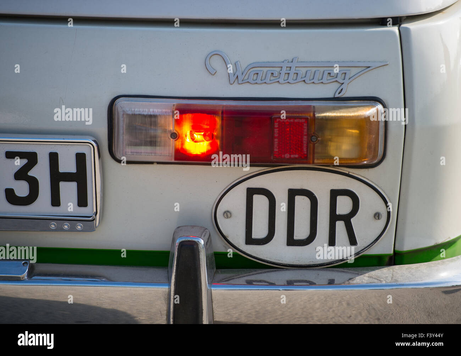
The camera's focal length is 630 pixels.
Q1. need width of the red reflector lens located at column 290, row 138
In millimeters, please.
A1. Around 45 mm, I'd say.

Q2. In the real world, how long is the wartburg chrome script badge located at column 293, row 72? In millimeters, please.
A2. Maybe 248 mm.

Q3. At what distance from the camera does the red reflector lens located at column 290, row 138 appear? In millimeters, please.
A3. Approximately 851 mm.

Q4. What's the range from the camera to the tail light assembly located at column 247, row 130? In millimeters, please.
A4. 854 mm from the camera.

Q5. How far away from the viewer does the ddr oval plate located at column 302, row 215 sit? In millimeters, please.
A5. Estimated at 897 mm.

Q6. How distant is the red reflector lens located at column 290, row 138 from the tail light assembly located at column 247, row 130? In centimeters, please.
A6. ~6.0 cm

